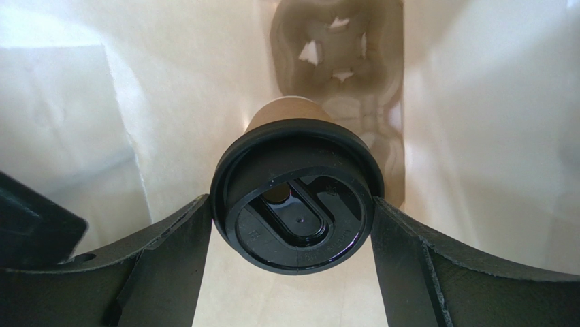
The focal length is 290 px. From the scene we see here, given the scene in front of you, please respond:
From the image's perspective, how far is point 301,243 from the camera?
14.0 cm

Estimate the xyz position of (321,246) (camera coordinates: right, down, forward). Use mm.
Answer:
(13, 38, 140)

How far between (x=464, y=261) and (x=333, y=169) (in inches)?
2.26

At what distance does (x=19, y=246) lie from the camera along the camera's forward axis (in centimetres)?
6.5

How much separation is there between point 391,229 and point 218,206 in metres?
0.07

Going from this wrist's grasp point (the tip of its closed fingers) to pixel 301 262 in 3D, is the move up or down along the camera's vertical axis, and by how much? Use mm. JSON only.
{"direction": "down", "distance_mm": 29}

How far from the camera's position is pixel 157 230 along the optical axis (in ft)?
0.32

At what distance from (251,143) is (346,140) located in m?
0.04

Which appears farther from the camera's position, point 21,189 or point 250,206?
point 250,206

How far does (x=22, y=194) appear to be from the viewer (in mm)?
66

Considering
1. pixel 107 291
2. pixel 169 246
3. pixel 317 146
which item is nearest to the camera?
pixel 107 291

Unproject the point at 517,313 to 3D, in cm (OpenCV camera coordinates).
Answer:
(4.1, 2.7, 5.3)

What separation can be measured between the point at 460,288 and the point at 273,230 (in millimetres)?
82

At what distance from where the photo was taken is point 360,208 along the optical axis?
0.13m

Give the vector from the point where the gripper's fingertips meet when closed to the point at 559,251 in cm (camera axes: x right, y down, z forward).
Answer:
(22.4, 5.3, 9.6)

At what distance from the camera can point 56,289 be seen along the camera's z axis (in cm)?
4.9

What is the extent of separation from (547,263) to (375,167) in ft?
0.78

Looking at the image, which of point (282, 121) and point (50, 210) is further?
point (282, 121)

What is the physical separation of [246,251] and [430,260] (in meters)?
0.08

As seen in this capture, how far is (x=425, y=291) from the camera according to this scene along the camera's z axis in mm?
82

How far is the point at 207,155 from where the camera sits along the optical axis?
9.48 inches

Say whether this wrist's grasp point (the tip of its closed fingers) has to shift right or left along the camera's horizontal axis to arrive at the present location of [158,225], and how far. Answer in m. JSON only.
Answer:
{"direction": "left", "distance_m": 0.046}

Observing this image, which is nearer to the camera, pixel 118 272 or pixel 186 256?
pixel 118 272

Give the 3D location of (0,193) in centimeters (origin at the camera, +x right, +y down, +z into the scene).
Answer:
(-6.3, 0.6, 6.2)

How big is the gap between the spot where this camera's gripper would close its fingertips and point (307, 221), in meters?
0.02

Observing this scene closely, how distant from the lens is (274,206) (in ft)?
0.43

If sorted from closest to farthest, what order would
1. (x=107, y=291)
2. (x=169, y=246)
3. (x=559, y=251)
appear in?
(x=107, y=291) → (x=169, y=246) → (x=559, y=251)
